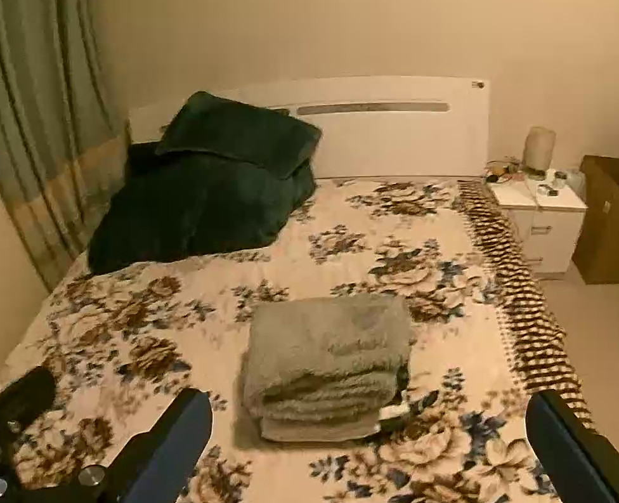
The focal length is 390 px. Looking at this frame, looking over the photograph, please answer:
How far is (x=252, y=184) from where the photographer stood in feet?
4.61

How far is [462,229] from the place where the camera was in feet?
4.35

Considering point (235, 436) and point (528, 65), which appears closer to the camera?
point (235, 436)

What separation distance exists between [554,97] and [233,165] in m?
1.51

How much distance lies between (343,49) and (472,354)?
1360mm

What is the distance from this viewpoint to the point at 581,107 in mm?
1490

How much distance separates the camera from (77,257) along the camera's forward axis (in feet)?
5.04

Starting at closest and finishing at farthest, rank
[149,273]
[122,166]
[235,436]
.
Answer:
1. [235,436]
2. [149,273]
3. [122,166]

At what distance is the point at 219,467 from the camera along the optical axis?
28.20 inches

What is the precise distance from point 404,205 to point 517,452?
3.481 ft

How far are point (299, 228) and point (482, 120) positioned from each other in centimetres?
98.5

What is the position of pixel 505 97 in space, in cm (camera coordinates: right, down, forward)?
(88.6, -74.3, 155.3)

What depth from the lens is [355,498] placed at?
2.073 feet

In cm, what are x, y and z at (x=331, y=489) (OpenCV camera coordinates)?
(2.9, 46.1, 65.5)

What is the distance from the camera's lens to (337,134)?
170.1 cm

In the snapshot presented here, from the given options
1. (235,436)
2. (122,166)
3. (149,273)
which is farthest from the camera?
(122,166)

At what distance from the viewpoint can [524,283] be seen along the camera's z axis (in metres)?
1.05

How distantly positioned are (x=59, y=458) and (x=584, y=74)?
2483 mm

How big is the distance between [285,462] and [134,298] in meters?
0.78

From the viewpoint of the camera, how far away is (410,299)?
3.503 ft

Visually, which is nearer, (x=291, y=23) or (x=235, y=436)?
(x=235, y=436)

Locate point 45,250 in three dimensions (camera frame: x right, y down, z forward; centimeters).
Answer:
(-114.7, -2.7, 139.2)

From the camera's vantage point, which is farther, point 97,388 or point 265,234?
point 265,234
